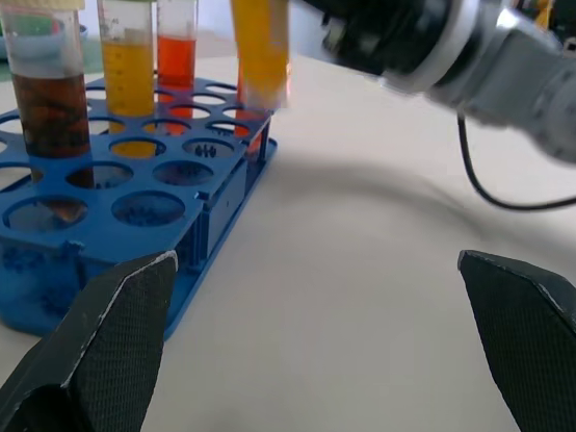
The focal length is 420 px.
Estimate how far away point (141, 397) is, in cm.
7.8
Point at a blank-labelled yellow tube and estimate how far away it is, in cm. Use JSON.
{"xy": [261, 3], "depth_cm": 20.0}
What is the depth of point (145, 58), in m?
0.24
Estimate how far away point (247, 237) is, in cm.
23.7
